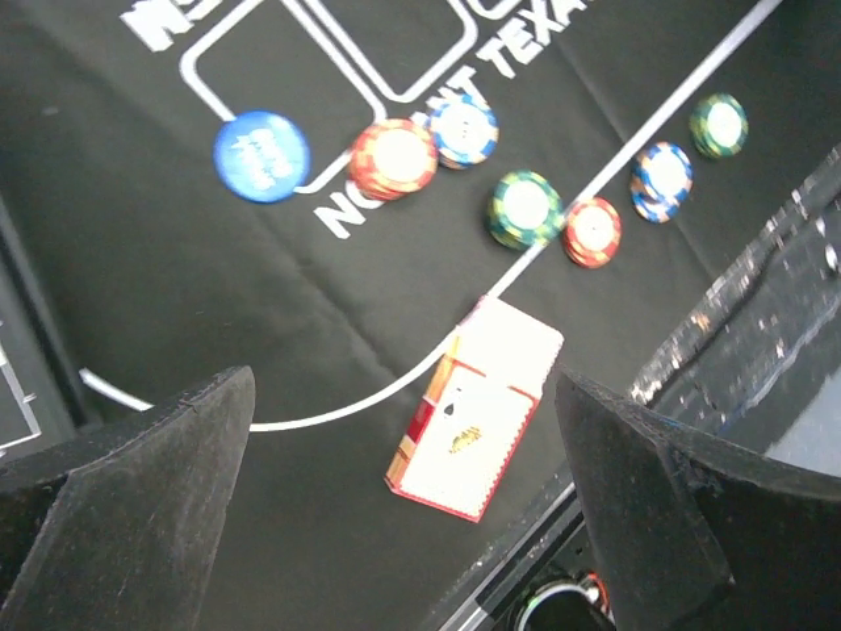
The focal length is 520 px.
Suppose a hand presses on the camera-view left side of the blue-white chip located at 260,151 and shoves it sideways; will the blue-white chip located at 260,151 go away from the gripper or toward the gripper?
toward the gripper
Suppose someone nudged the blue-white chip located at 260,151 farther from the gripper. In the camera's view, would it shift right or left?
left
